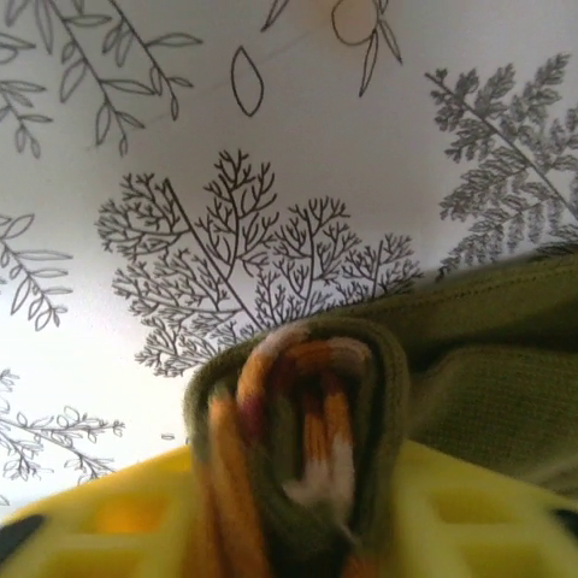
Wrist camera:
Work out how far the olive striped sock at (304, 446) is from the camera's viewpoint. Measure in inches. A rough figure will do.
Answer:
3
